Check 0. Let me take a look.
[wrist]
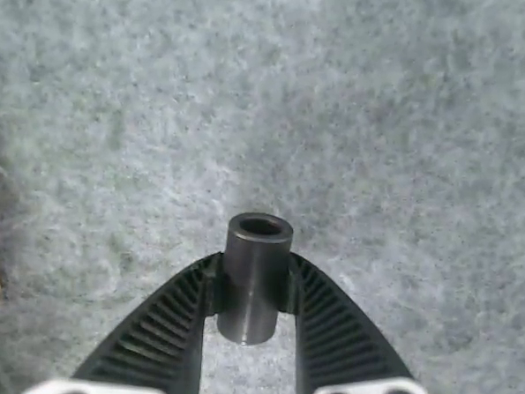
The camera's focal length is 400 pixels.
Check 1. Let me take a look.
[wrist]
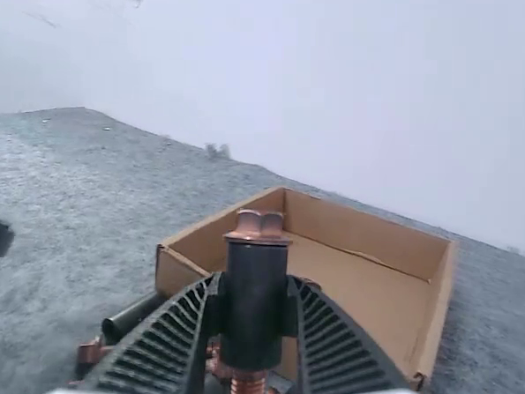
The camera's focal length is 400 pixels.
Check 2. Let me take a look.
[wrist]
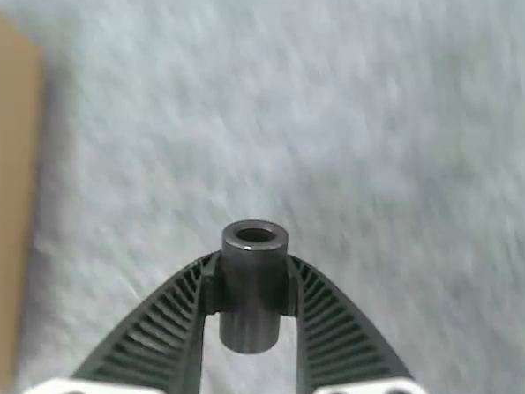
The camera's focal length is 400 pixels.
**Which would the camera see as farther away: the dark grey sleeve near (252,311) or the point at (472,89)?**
The point at (472,89)

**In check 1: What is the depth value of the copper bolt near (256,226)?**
Roughly 11.7 cm

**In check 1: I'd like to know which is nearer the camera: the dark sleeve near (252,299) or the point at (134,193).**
The dark sleeve near (252,299)

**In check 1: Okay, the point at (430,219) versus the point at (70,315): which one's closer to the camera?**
The point at (70,315)

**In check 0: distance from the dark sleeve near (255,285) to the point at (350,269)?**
Roughly 4.5 cm

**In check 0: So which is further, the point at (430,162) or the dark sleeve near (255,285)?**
The point at (430,162)

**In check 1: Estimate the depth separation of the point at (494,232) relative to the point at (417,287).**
Roughly 10.6 cm

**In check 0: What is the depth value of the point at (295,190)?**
Roughly 14.1 cm

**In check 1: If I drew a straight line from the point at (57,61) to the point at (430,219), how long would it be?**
Roughly 60.6 cm

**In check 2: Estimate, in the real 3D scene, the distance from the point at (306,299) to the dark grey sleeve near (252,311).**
Roughly 1.7 cm

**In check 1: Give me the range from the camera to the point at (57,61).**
Roughly 65.1 cm

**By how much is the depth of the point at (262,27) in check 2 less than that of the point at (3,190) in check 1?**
15.8 cm

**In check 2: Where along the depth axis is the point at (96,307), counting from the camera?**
Roughly 17.7 cm

